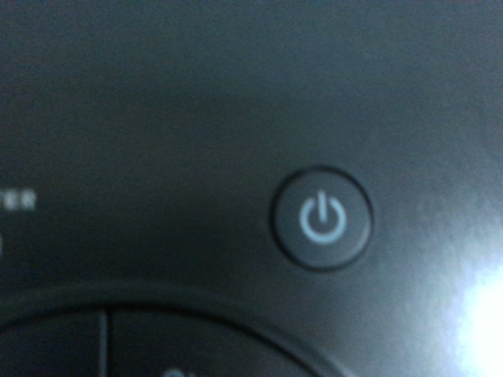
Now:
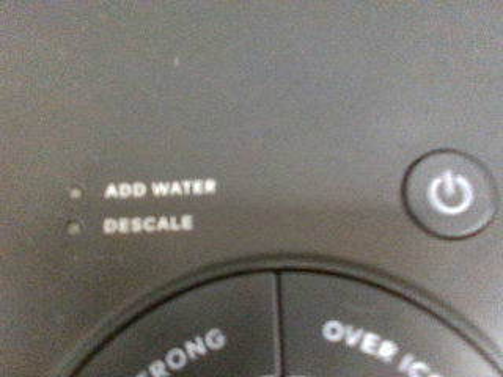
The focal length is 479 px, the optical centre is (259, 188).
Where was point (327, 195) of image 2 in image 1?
[181, 215]
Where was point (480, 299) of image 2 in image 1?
[343, 339]
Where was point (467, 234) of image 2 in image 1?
[337, 266]
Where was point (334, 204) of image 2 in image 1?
[188, 227]
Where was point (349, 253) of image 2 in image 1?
[201, 286]
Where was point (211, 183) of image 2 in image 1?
[29, 196]
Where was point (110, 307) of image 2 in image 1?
out of view
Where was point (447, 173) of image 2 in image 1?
[320, 196]
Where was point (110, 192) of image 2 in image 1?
out of view
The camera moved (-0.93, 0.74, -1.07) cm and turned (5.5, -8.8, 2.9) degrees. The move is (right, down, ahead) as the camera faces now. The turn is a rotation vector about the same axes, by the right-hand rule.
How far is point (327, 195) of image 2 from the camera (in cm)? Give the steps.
In image 1: (181, 215)
Lens distortion: small
Corrected for the turn = (181, 215) rotated by (-5.5, 8.8, -2.9) degrees = (257, 263)
Shift in x = 257 - 327 = -70 px
Pixels from centre = 257 - 259 = -2 px
Depth = (focal length * move right - pixels from centre * move ahead) / shift = (479 * (-0.93) - (-2) * (-1.07)) / (-70) = (-445.47 - 2.14) / (-70) = -447.61 / (-70) = 6.4 cm
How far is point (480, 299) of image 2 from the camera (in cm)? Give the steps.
In image 1: (343, 339)
Lens distortion: small
Corrected for the turn = (343, 339) rotated by (-5.5, 8.8, -2.9) degrees = (436, 392)
Shift in y = 392 - 299 = 93 px
Pixels from centre = 392 - 188 = 204 px
Depth = (focal length * move down - pixels from centre * move ahead) / shift = (479 * 0.74 - 204 * (-1.07)) / 93 = (354.46 - (-218.28)) / 93 = 572.74 / 93 = 6.2 cm
